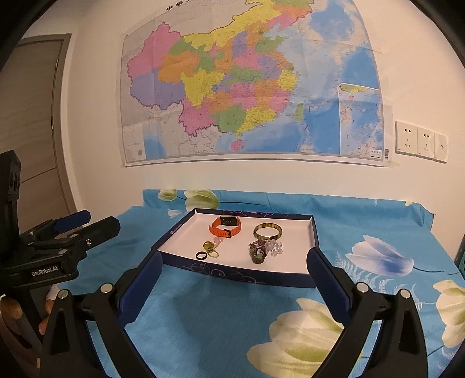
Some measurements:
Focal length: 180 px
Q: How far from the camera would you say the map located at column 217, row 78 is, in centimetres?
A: Roughly 40.8cm.
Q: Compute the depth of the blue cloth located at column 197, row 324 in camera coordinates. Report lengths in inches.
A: Roughly 7.5in.
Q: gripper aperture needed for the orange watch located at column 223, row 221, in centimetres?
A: Roughly 7.2cm.
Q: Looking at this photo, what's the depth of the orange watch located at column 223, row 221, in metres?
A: Roughly 0.421m.
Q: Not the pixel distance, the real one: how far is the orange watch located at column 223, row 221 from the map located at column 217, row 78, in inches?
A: Roughly 15.3in.
